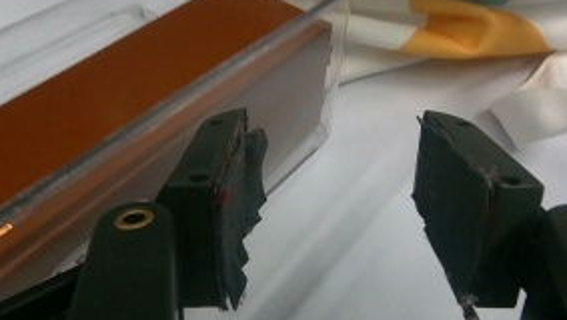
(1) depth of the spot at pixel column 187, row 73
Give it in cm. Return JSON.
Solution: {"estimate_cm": 13.2}
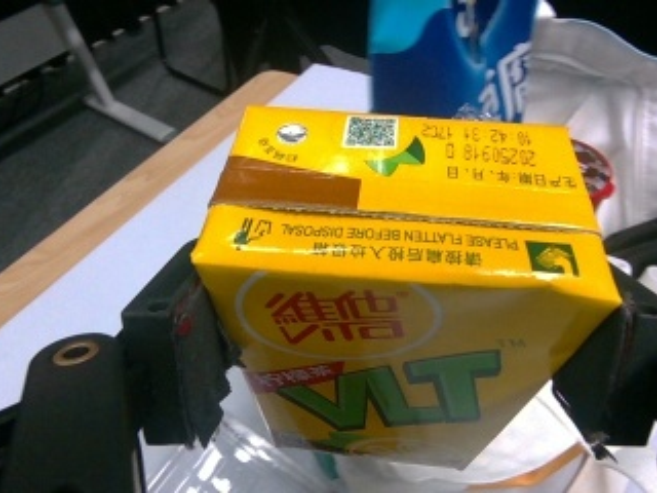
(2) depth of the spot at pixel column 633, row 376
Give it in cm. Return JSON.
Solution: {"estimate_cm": 6.7}
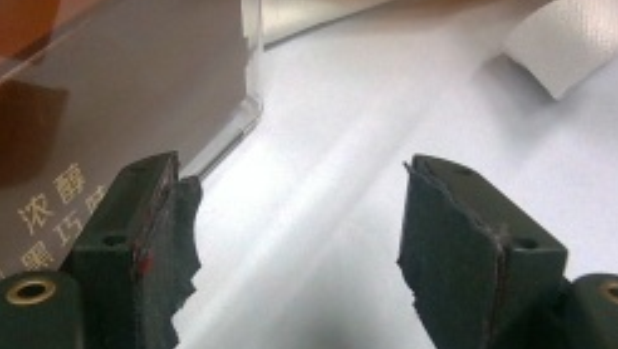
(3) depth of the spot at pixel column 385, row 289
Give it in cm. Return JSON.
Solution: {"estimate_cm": 13.1}
